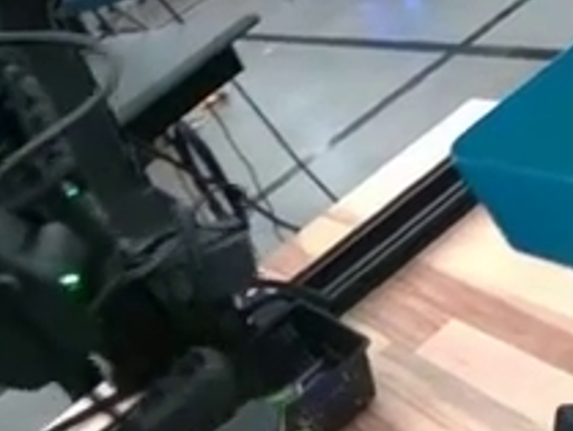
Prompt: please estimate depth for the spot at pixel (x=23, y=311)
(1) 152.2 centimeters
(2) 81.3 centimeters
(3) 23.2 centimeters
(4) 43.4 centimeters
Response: (4) 43.4 centimeters

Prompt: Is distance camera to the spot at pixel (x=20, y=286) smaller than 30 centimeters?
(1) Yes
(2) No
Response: (2) No

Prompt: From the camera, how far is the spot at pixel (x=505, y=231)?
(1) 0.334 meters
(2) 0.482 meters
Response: (2) 0.482 meters

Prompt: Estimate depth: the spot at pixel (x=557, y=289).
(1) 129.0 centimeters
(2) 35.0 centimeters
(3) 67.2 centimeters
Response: (3) 67.2 centimeters

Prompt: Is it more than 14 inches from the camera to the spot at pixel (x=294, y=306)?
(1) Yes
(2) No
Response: (1) Yes

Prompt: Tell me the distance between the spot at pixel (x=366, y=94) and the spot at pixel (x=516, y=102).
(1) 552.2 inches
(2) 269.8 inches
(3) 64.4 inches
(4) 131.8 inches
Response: (4) 131.8 inches

